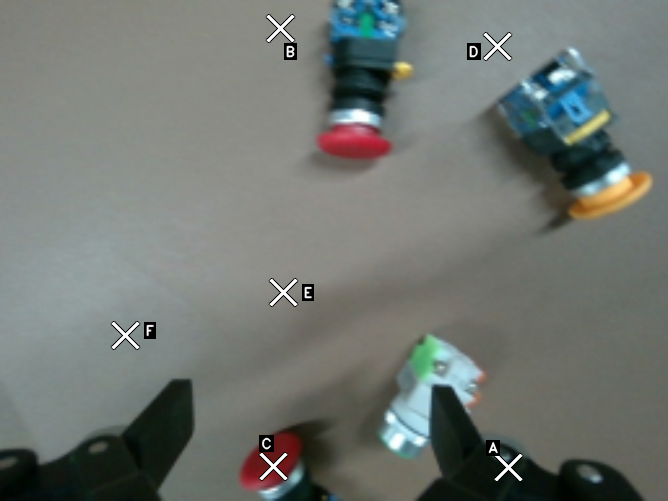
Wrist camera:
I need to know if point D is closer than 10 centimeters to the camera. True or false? False.
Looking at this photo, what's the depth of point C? 22.0 centimeters.
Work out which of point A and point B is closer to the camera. Point A.
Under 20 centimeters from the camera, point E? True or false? False.
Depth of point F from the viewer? 24.0 centimeters.
